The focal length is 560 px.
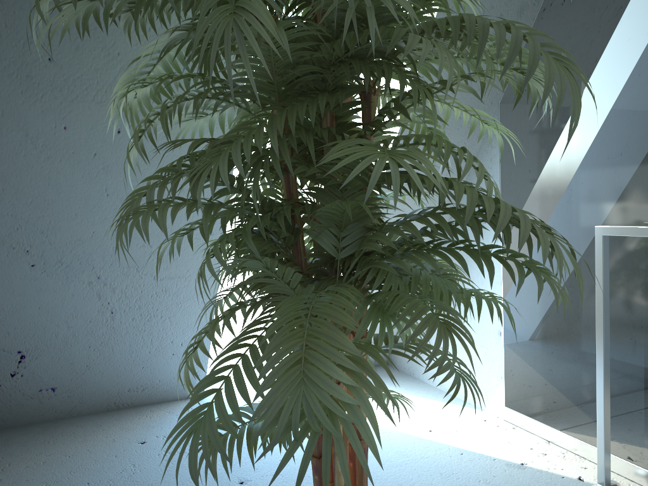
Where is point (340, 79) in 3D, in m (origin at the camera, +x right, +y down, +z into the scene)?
(0.03, -0.30, 1.04)

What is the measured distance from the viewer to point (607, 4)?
186 centimetres

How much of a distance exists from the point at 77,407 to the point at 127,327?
56 centimetres

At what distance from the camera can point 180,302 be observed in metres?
2.45

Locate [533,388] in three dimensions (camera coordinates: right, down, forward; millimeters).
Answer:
(850, 593, 2280)

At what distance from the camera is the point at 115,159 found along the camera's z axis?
6.30 feet

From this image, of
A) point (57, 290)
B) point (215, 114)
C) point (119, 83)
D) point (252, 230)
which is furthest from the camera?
point (57, 290)

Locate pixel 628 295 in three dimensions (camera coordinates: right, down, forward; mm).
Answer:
(1007, 173, 1854)

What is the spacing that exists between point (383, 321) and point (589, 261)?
133 centimetres

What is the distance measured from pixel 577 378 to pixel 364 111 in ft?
4.92

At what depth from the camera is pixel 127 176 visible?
6.49 ft

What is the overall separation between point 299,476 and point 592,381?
5.48 ft

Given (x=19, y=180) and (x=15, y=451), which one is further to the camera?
(x=15, y=451)

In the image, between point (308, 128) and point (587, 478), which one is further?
point (587, 478)

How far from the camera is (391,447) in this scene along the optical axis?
2213 millimetres

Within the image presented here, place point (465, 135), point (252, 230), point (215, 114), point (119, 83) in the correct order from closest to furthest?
point (252, 230) < point (119, 83) < point (215, 114) < point (465, 135)

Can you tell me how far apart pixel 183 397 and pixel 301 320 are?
90.3 inches

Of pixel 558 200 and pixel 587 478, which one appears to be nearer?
pixel 587 478

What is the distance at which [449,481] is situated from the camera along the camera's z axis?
1.93 metres

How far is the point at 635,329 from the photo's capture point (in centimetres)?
184

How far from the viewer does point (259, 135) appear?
91 centimetres

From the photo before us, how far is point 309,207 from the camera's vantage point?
103 centimetres

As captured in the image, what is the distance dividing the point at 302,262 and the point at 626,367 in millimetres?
1347
